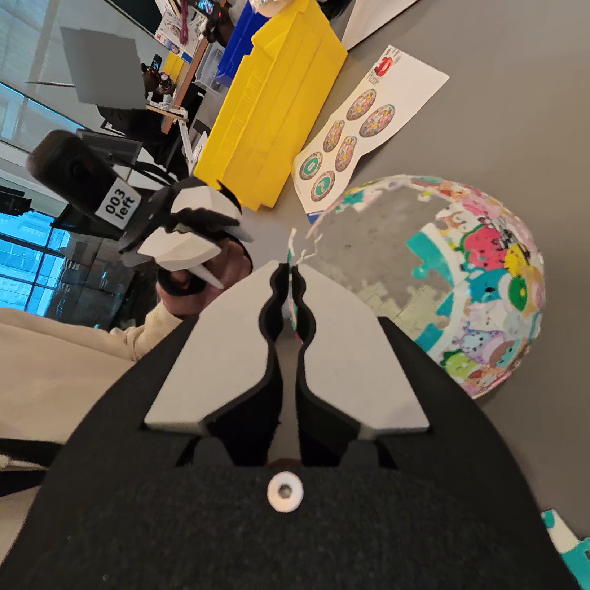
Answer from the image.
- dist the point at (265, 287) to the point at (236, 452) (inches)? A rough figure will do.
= 10
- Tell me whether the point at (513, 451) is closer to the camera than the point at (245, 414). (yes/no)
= No
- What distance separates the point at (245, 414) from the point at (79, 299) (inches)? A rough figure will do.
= 204
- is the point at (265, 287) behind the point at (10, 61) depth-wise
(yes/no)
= No
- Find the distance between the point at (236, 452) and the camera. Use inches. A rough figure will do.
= 11
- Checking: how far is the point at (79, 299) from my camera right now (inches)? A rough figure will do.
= 164
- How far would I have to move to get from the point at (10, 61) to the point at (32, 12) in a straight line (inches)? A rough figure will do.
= 26
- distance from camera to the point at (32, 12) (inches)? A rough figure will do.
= 132
